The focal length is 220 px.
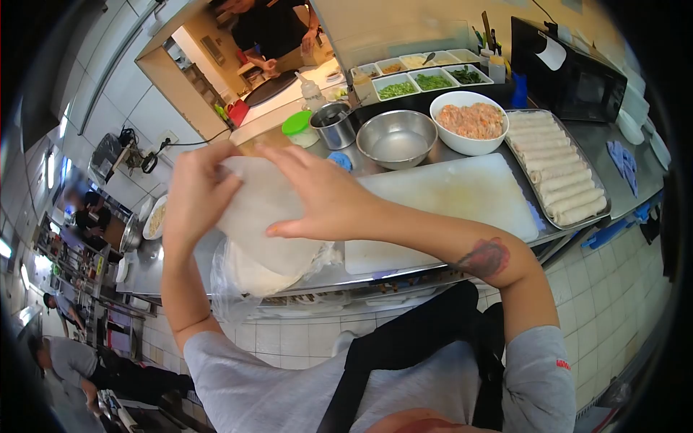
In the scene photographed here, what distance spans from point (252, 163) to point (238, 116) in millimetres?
1027

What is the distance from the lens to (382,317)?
112.8 cm

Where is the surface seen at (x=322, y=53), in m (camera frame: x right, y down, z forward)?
(-0.100, -1.083, 1.092)

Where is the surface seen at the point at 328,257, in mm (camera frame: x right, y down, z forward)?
(-18, 58, 403)

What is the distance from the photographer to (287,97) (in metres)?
1.024

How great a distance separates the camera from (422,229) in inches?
8.50

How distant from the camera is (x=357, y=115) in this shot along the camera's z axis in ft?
1.732

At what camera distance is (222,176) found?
0.623 feet

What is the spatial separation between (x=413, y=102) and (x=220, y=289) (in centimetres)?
72.7

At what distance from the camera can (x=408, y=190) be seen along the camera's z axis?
417 mm

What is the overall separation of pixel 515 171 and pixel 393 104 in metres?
0.371

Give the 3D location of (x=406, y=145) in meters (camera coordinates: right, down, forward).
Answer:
(0.155, -0.179, 0.464)

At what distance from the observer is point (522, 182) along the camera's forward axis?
0.338 meters

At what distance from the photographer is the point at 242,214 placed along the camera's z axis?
24.0cm

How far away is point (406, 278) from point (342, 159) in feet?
1.022

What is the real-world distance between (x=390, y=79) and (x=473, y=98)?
25.1 cm

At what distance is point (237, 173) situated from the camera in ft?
0.664

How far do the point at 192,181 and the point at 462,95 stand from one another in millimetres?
575
